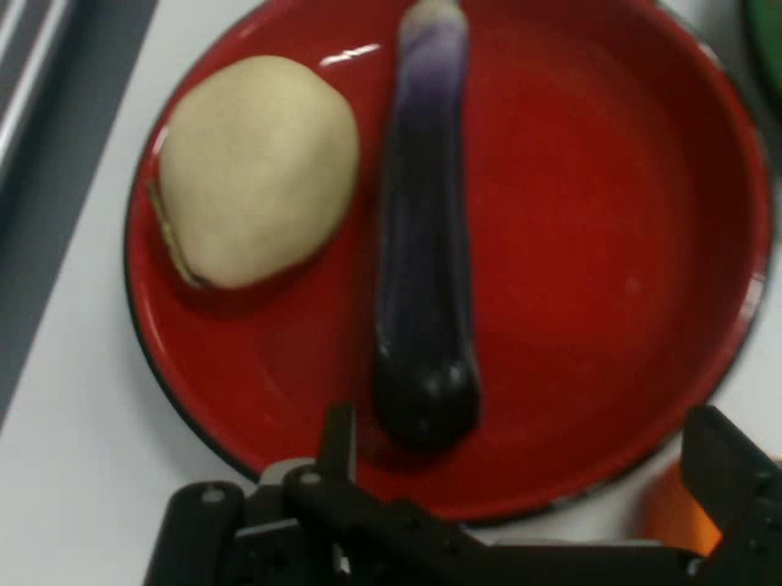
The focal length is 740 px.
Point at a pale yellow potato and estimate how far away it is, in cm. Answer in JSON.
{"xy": [259, 155], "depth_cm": 26.1}
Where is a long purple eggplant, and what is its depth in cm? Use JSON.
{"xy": [428, 387], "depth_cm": 24.9}
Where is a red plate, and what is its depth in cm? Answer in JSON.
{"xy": [620, 219], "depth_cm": 29.5}
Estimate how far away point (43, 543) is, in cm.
28.9
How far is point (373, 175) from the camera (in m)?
0.32
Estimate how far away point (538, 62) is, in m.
0.32
